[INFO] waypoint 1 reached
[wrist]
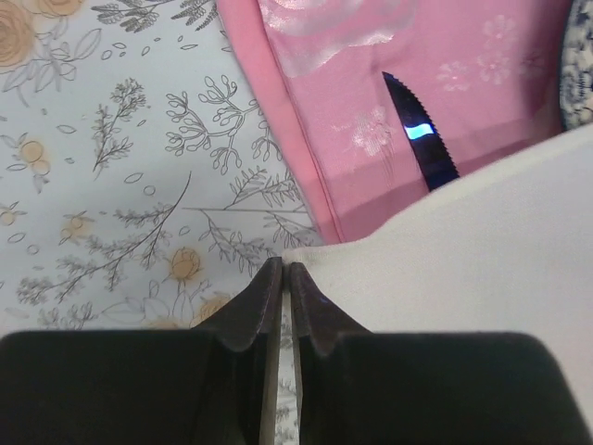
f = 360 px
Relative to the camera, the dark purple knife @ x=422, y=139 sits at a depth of 204 mm.
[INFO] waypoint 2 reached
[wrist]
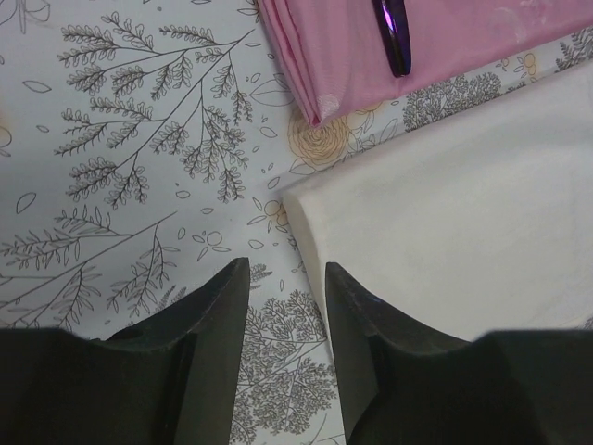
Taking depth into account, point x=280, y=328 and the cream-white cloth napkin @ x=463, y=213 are 157 mm apart.
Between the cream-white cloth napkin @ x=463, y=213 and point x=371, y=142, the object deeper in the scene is the cream-white cloth napkin @ x=463, y=213.
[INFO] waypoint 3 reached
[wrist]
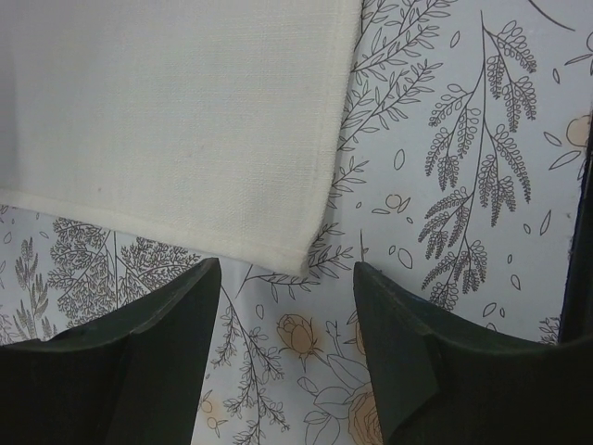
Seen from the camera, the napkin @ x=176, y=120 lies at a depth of 173 mm.
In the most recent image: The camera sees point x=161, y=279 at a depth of 187 mm.
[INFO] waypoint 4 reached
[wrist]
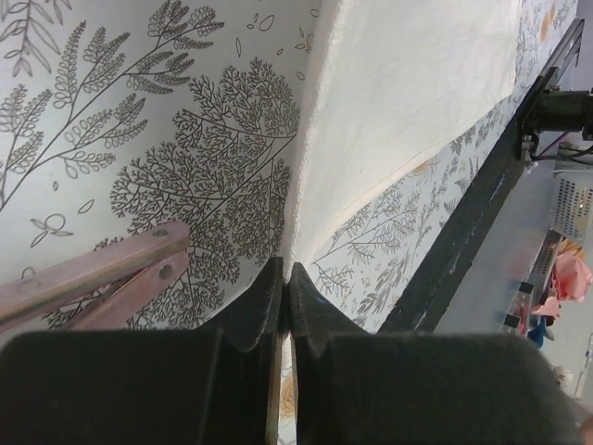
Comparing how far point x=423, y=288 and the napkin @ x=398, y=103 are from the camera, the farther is point x=423, y=288.
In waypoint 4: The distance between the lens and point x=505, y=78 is 433 mm.
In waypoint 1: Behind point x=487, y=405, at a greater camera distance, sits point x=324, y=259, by 158 mm.
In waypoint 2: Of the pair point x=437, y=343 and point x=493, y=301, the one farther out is point x=493, y=301.
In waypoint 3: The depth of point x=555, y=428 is 42 mm.
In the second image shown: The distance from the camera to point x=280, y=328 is 227 mm.
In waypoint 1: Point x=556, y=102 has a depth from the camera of 200 mm.
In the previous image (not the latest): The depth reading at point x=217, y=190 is 170 mm.
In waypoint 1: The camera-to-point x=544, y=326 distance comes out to 219 mm.
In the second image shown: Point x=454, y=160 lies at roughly 252 mm from the camera.
